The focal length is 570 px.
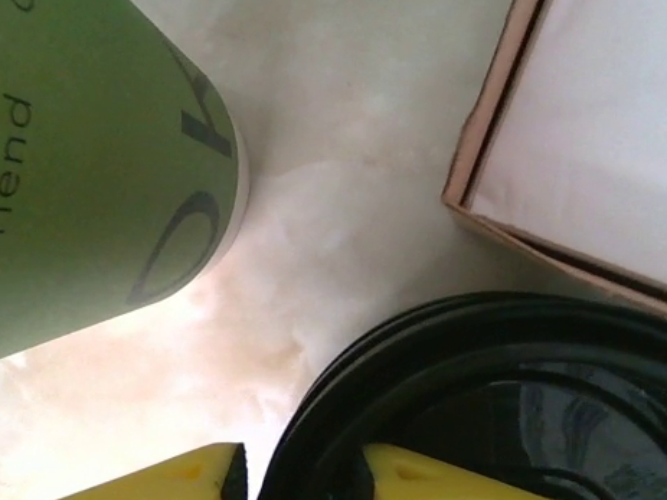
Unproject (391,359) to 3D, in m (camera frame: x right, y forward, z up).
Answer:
(0.009, 0.093, -0.018)

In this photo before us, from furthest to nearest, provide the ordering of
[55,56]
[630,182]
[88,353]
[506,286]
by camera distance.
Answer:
1. [88,353]
2. [506,286]
3. [630,182]
4. [55,56]

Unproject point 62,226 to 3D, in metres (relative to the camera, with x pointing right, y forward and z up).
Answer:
(-0.034, 0.068, 0.003)

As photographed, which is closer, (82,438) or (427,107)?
(427,107)

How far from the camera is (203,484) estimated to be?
0.07 metres

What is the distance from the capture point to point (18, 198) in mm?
59

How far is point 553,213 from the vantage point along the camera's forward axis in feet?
0.35

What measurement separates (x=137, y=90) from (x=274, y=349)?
0.08m

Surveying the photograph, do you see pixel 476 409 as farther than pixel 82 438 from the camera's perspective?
No

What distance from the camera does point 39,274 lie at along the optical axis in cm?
6.9

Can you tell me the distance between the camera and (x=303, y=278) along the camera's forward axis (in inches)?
5.55

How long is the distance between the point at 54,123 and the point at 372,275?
88 mm

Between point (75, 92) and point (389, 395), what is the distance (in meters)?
0.06

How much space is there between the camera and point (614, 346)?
0.288 ft

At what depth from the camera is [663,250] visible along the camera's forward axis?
102 mm

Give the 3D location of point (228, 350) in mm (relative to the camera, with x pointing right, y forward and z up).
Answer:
(-27, 145, -26)

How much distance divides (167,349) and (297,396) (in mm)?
38

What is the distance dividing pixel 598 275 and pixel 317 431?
0.192 feet

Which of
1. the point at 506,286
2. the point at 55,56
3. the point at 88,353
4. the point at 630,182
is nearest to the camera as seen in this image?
the point at 55,56

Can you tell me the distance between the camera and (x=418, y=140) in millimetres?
135

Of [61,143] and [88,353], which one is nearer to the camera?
[61,143]

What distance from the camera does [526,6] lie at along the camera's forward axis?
0.10 m

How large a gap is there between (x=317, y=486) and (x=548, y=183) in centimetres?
6.7
